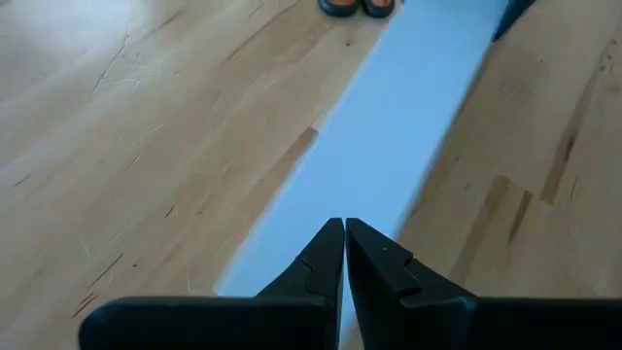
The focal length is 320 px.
[request] How long is a straight line from the fingertips to the white strip? Answer in inches.
[reply] Looks like 1.1 in.
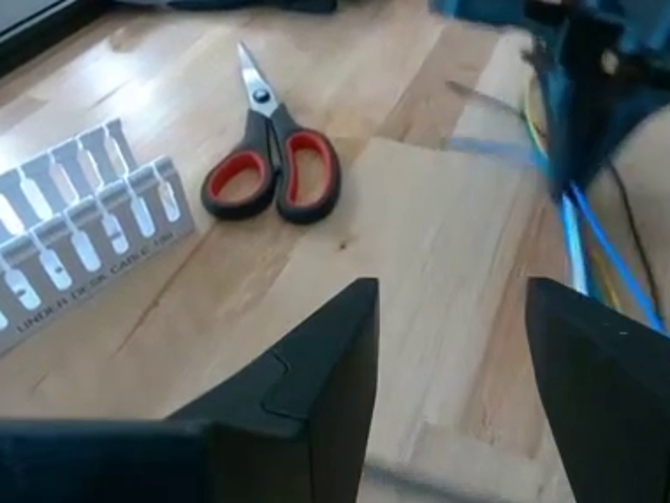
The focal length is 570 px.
[request] How long is a straight line from the fingertips to the scissors? Answer in inches.
[reply] Looks like 10.0 in.
